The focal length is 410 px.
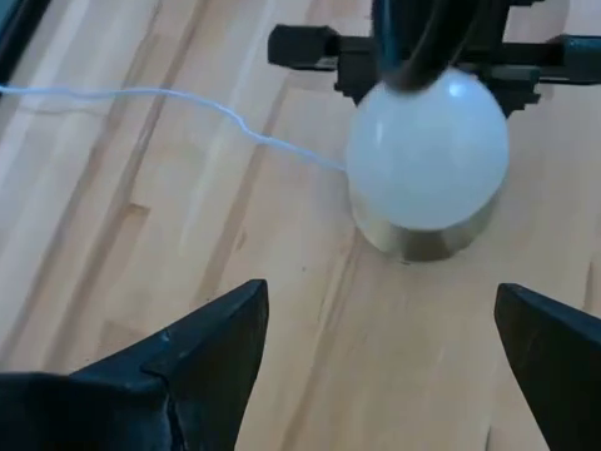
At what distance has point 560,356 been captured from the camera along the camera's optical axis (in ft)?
0.239

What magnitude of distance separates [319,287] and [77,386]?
273 mm

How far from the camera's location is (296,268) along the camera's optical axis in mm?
322

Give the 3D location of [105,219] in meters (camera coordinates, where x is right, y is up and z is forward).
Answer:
(-0.175, 0.005, 0.381)

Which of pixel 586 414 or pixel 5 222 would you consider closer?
pixel 586 414

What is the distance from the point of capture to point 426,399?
272 millimetres

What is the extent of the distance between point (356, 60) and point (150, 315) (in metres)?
0.256

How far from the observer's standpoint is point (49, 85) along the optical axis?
1.458ft

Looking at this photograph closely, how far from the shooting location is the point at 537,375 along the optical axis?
0.081 metres

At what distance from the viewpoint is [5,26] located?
1.537 ft

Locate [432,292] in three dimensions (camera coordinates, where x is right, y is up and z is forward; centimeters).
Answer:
(9.7, -4.9, 29.0)

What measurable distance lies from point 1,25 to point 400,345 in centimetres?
53.3

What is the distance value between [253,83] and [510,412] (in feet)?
1.112

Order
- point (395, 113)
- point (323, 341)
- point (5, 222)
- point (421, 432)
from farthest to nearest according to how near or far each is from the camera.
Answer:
point (5, 222) → point (323, 341) → point (421, 432) → point (395, 113)

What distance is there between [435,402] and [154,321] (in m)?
0.227

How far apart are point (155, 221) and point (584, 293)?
0.343 m

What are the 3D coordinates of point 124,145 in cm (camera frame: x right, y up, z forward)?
(-16.6, 7.6, 39.9)

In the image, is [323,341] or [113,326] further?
[113,326]

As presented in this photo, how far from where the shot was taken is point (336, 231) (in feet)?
1.056

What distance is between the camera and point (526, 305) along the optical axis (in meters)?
0.085

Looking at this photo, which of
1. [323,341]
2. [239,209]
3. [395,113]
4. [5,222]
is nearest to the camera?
[395,113]

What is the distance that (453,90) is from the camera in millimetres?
138

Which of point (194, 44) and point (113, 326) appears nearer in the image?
point (113, 326)
